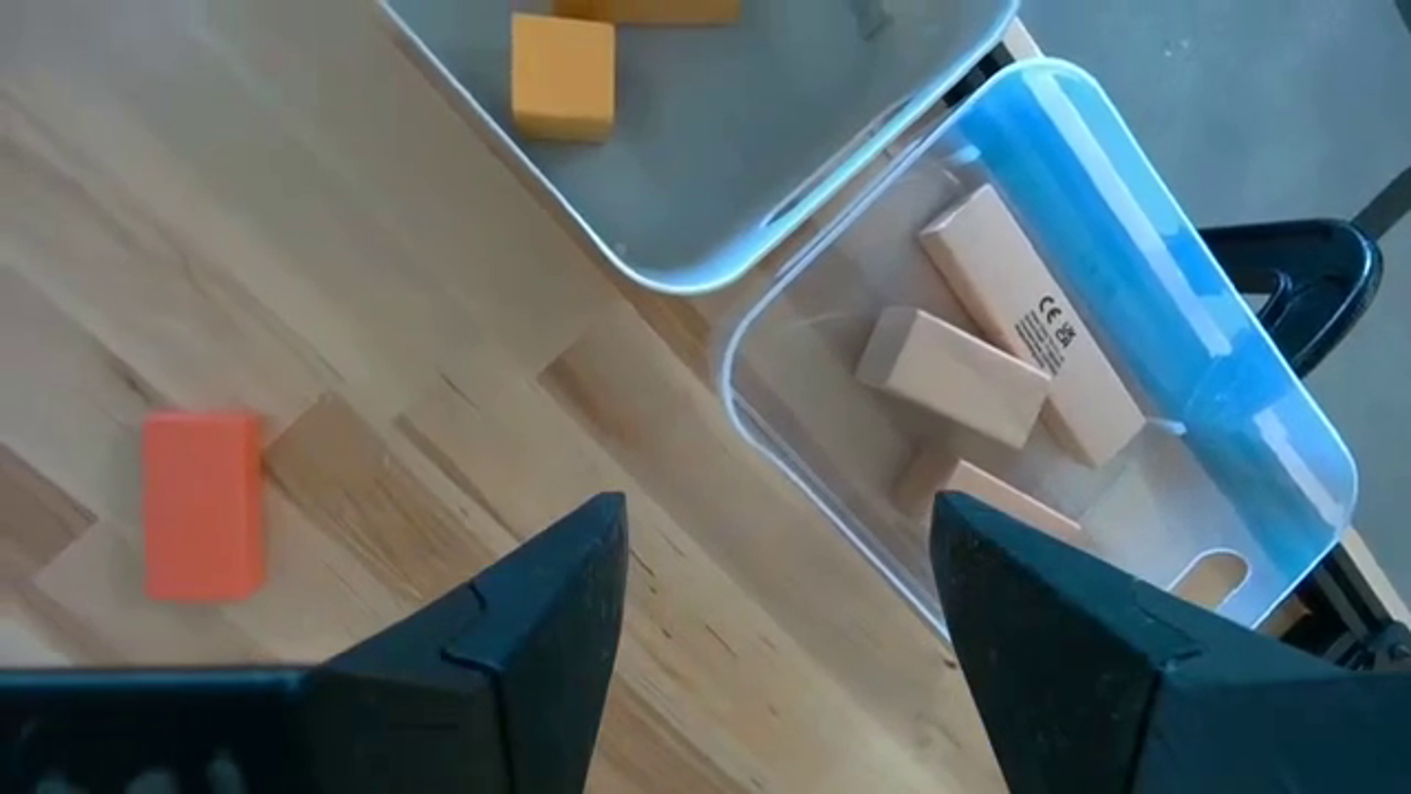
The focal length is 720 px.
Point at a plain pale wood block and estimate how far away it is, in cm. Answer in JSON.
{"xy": [977, 245], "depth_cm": 26.4}
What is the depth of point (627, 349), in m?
0.266
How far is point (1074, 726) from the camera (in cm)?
7.1
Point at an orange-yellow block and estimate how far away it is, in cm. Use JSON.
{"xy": [561, 47], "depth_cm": 21.4}
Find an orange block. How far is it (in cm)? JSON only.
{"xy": [199, 444], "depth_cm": 22.5}
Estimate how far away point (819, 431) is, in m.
0.286
